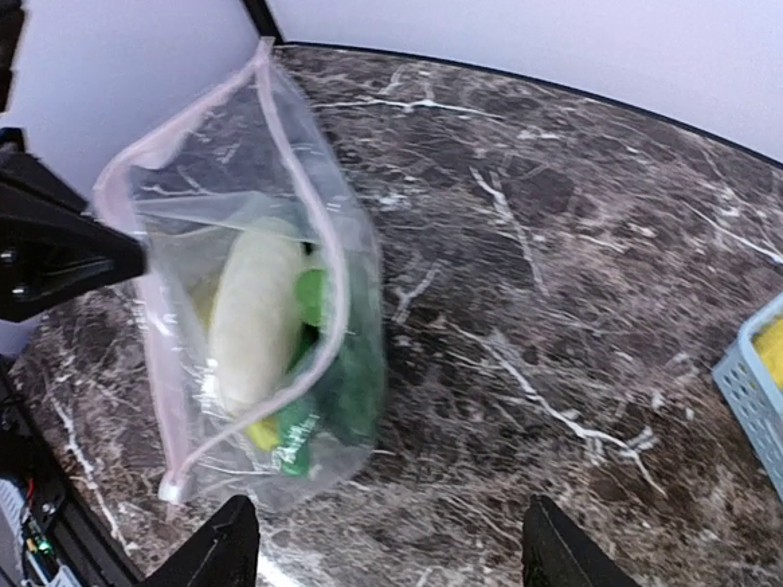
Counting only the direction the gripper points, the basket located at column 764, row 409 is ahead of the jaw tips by 12.3 centimetres.
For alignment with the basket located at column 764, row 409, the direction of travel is right.
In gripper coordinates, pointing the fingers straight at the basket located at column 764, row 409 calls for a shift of 26.7 centimetres to the right and 9.6 centimetres down.
